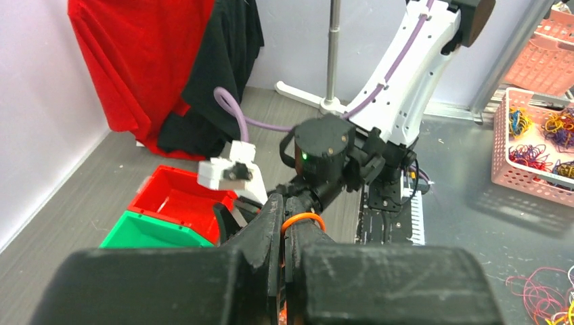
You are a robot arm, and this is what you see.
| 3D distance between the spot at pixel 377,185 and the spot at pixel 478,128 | 38 cm. |
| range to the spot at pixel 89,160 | 75 cm. |
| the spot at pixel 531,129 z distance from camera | 78 cm. |
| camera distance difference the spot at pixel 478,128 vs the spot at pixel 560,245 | 22 cm. |
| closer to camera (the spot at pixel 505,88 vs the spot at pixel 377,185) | The spot at pixel 377,185. |
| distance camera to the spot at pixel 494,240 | 60 cm. |
